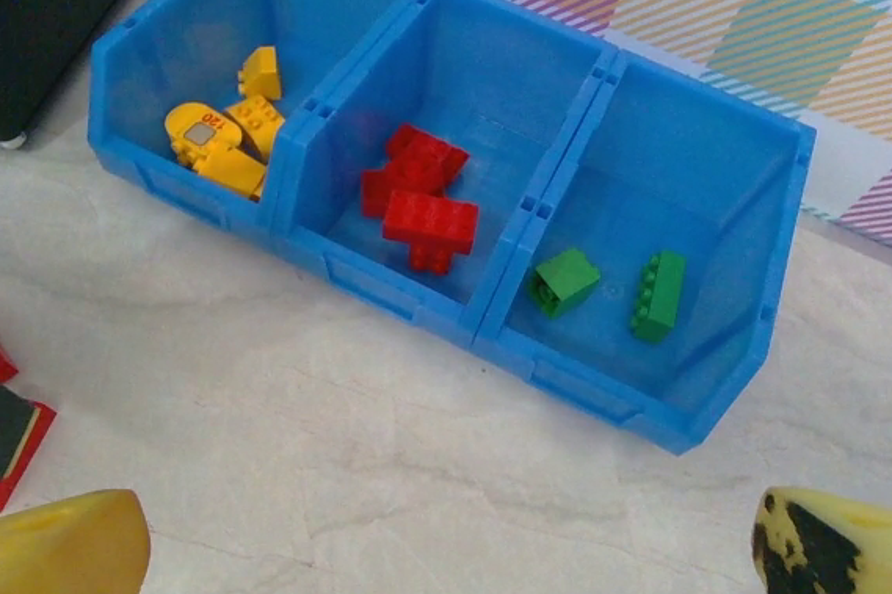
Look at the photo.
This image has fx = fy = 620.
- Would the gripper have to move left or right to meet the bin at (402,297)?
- Left, as far as I can tell.
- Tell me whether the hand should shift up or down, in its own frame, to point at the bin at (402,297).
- Move the gripper down.
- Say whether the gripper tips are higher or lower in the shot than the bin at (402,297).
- In the shot, the gripper tips appear lower than the bin at (402,297).
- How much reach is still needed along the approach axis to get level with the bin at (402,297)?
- 294 millimeters.
